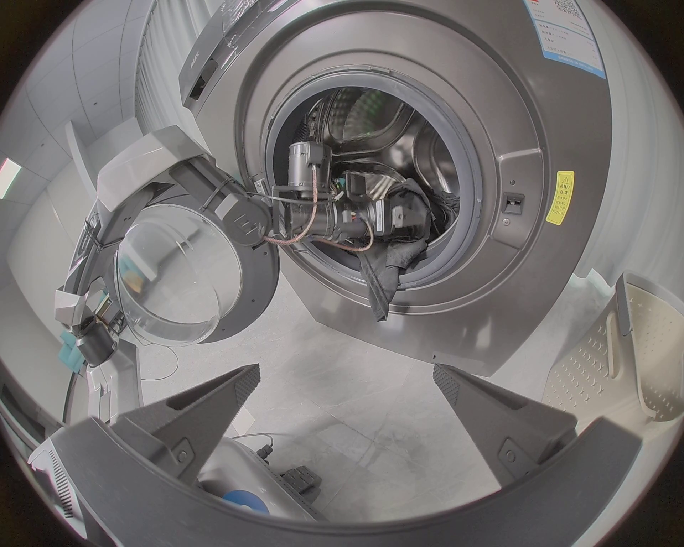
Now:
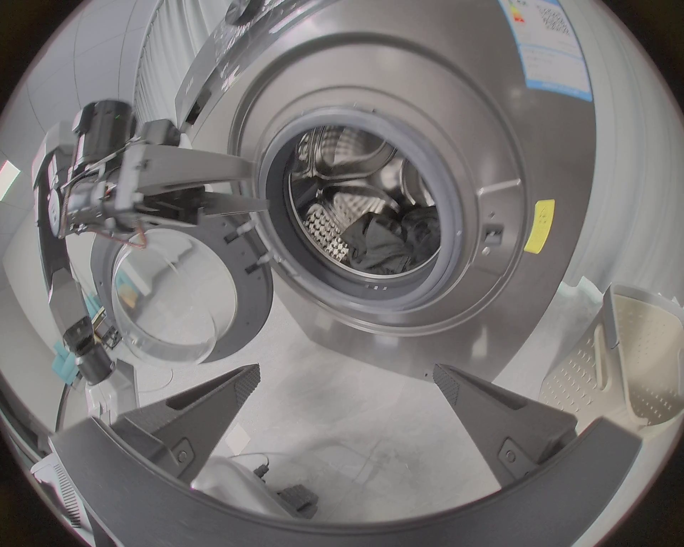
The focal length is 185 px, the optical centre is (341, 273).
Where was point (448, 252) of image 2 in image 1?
[466, 222]
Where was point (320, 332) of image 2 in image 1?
[326, 313]
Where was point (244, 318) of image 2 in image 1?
[249, 295]
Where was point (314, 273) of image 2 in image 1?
[322, 249]
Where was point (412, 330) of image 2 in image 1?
[424, 308]
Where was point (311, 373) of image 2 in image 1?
[317, 354]
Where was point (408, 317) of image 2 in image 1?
[420, 295]
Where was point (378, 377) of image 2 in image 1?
[384, 359]
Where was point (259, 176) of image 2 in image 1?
[266, 144]
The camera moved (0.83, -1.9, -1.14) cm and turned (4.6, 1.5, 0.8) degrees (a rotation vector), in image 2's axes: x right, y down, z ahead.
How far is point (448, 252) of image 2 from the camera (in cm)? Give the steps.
Match in image 1: (466, 222)
Lens distortion: too large to triangulate
Depth ≈ 19.7 cm
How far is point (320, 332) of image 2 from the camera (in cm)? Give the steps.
Match in image 1: (326, 313)
Lens distortion: small
Without the rotation = (326, 313) rotated by (-4.6, -1.5, -0.8) degrees = (321, 329)
Disparity in y = 329 - 332 = -3 px, too small to triangulate
Depth ≈ 56.6 cm
